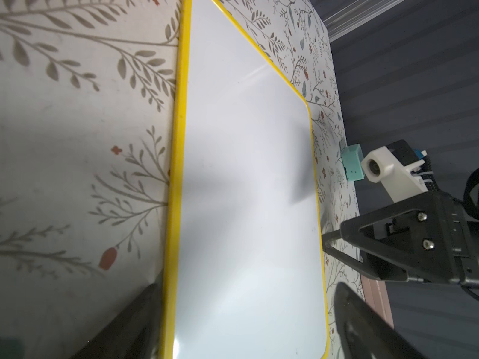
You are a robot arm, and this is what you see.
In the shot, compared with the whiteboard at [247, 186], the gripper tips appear lower.
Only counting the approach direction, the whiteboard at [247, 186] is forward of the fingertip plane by 8.0 centimetres.
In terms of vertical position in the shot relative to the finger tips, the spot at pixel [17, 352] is further down.
